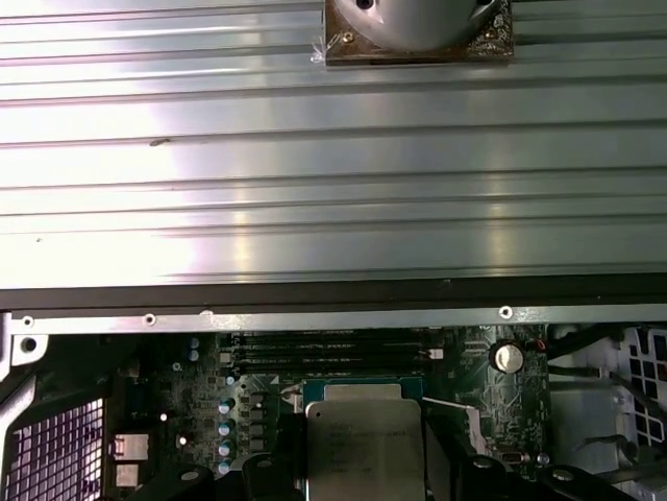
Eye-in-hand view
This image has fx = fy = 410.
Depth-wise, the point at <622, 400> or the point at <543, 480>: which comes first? point at <543, 480>
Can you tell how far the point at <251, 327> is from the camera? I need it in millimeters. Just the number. 160
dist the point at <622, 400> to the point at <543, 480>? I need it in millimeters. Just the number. 263
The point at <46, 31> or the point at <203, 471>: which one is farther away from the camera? point at <46, 31>
